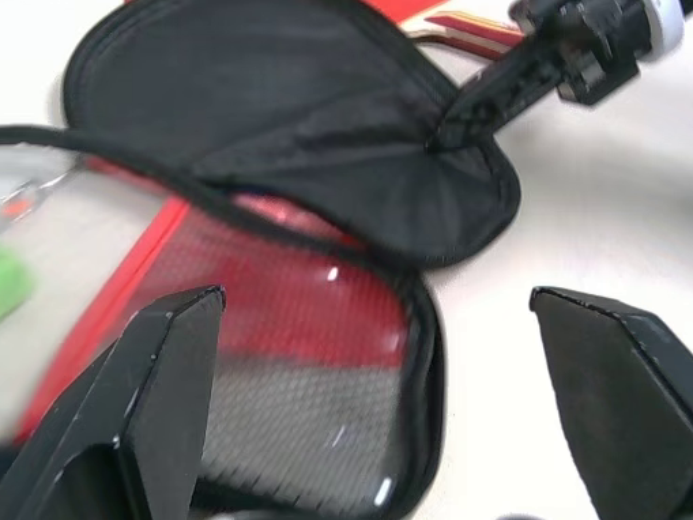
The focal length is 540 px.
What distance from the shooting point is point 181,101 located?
272mm

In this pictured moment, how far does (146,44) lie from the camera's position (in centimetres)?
29.8

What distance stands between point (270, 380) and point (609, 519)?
0.124 m

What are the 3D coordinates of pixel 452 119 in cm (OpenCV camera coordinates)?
(5.2, -7.0, 26.6)

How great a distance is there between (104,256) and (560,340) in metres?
0.180

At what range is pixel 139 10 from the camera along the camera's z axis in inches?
12.21

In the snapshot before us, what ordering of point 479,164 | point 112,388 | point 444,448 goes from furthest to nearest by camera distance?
1. point 479,164
2. point 444,448
3. point 112,388

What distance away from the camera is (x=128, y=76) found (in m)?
0.280

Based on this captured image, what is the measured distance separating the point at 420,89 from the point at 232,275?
170mm

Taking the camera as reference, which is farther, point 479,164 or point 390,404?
point 479,164

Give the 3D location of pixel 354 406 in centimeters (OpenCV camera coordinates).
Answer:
(0.3, 4.9, 18.1)

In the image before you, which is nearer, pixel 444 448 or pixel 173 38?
pixel 444 448

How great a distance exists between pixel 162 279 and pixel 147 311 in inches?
5.04

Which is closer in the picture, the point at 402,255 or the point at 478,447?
the point at 478,447

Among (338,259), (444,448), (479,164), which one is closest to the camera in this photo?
(444,448)

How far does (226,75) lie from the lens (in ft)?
0.947

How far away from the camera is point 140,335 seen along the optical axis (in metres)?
0.072

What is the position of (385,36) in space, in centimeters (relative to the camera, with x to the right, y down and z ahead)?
(2.4, -13.8, 33.0)

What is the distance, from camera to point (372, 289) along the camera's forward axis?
0.212m

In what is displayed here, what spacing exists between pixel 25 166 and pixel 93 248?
0.067 metres

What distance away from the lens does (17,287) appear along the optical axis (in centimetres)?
19.8

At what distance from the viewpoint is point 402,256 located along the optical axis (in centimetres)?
22.2

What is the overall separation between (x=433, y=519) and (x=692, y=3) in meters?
0.234
